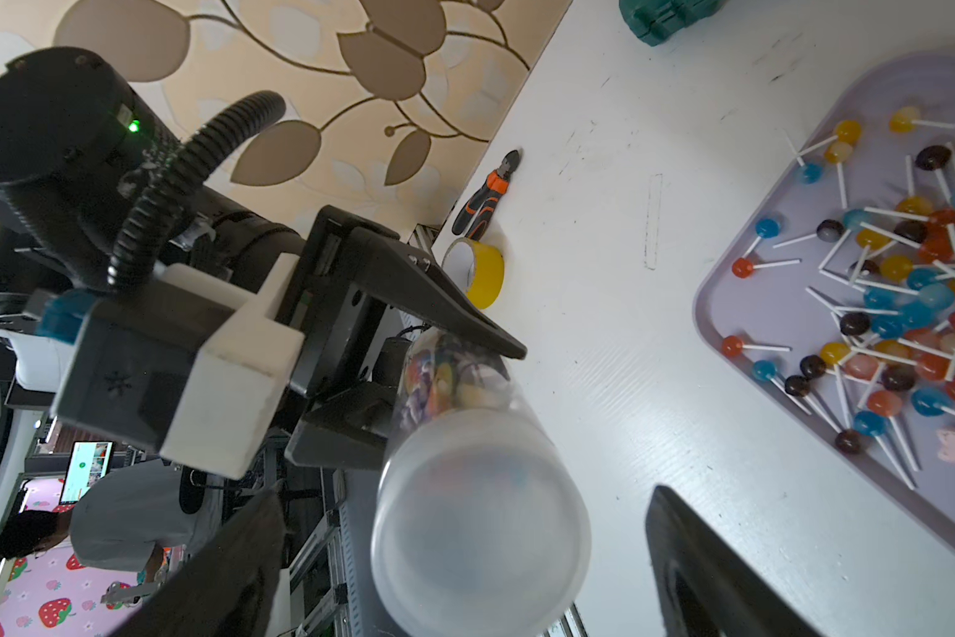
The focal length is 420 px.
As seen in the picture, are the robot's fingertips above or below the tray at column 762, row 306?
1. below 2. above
1
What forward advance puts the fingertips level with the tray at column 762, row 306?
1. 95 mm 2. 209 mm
2
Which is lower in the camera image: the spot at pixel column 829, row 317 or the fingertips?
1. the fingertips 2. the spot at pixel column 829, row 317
1
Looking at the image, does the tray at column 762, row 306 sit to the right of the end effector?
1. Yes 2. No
1
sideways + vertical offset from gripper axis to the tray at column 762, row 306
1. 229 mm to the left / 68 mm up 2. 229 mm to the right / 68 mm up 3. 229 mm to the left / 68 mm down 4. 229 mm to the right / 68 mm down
4
